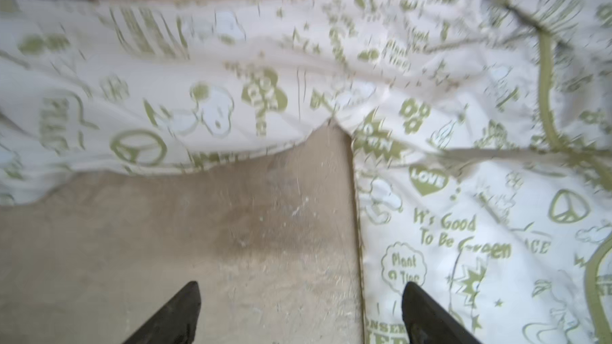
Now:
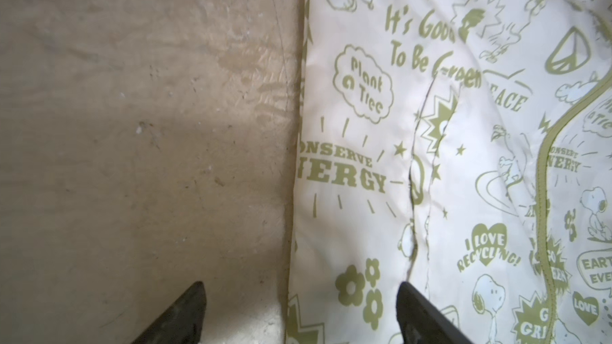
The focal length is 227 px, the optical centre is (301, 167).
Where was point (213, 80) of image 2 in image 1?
[310, 305]
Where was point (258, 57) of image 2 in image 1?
[334, 282]
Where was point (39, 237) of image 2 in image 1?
out of view
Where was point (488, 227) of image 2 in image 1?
out of view
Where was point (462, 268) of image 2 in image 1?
out of view
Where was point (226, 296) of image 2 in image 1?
out of view
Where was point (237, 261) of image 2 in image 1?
out of view
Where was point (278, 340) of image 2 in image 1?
out of view
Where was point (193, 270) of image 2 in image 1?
out of view
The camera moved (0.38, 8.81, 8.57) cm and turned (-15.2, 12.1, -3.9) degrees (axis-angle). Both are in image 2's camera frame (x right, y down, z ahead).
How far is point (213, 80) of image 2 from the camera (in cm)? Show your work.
Match in image 1: (310, 305)
Lens distortion: small, but non-square pixels can throw off triangulation
Estimated depth ≈ 10.6 cm
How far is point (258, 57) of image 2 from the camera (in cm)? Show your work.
Match in image 1: (334, 282)
Lens distortion: small, but non-square pixels can throw off triangulation
Estimated depth ≈ 11.4 cm
